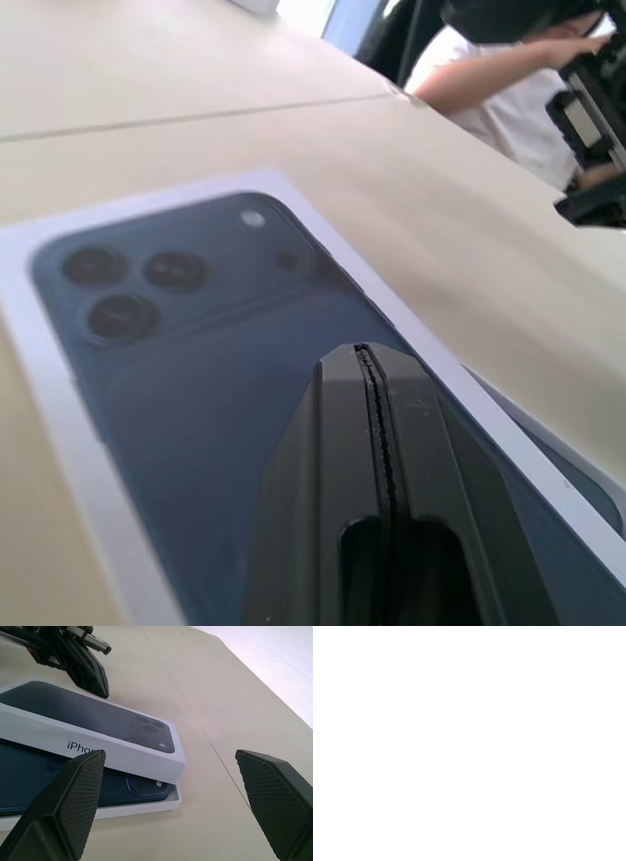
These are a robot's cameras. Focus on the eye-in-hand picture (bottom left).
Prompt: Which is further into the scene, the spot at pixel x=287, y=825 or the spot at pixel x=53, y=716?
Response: The spot at pixel x=53, y=716.

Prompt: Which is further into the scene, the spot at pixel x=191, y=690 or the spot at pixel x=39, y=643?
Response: The spot at pixel x=191, y=690.

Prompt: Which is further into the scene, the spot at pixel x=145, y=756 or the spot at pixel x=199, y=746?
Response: The spot at pixel x=199, y=746.

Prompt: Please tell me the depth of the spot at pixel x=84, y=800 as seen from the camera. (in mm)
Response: Approximately 73 millimeters.

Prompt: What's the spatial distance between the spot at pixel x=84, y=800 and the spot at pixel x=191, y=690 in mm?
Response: Approximately 345 millimeters.

